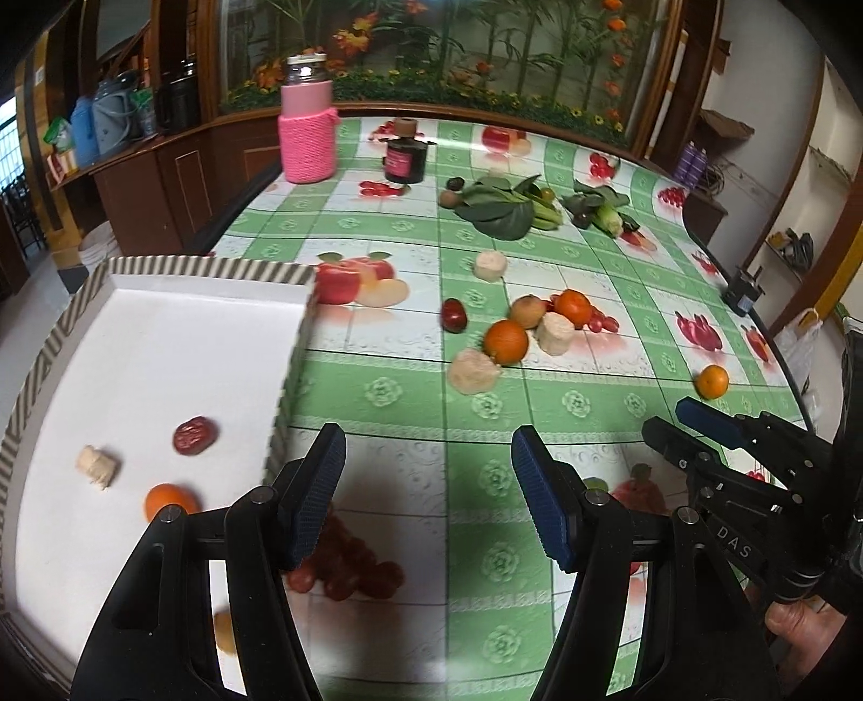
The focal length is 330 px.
(1) With pixel x growing to the right, is the x of the orange at (711, 383) minus the x of the red date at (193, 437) negative or positive?
Solution: positive
(2) Taking x as the pixel column, increasing rightward, which object would argmax over x return: the red date or the beige rough fruit at (472, 373)?
Solution: the beige rough fruit
(3) If some code reports x(the beige rough fruit at (472, 373)) < x(the orange at (711, 383)) for this photo, which way across the image, left or right, does its x-axis run?
Solution: right
